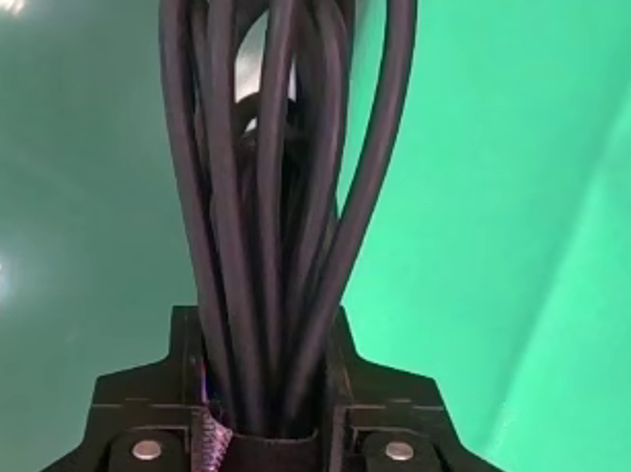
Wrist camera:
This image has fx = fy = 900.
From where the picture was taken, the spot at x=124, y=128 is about 489 millimeters away.
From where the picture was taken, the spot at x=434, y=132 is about 383 millimeters away.
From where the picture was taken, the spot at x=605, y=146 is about 346 millimeters away.
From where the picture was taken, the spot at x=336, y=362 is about 147 millimeters away.
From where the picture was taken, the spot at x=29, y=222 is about 558 millimeters away.
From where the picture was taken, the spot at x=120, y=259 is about 515 millimeters away.
